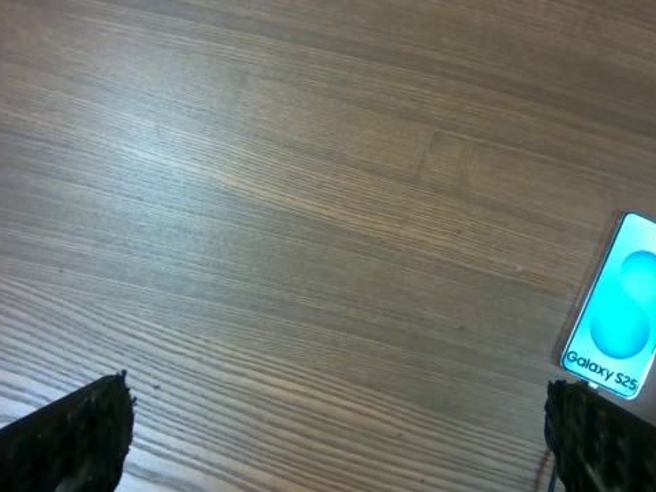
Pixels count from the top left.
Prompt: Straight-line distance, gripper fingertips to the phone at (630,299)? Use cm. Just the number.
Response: 36.7

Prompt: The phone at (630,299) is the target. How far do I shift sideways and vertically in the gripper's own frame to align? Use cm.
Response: right: 24.0; down: 13.2

